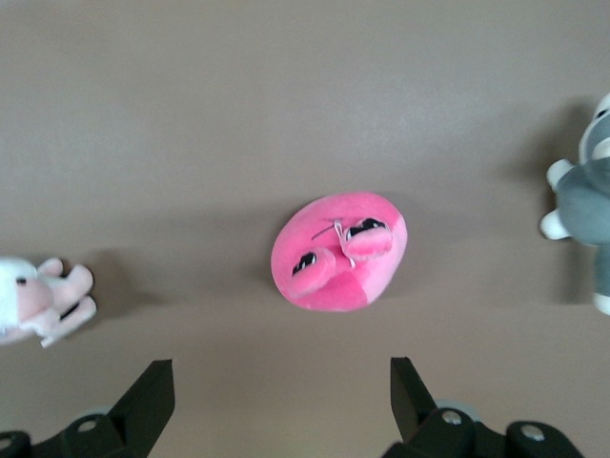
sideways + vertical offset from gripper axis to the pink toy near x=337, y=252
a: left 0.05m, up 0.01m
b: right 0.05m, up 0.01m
b
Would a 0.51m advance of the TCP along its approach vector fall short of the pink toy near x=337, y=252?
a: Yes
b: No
b
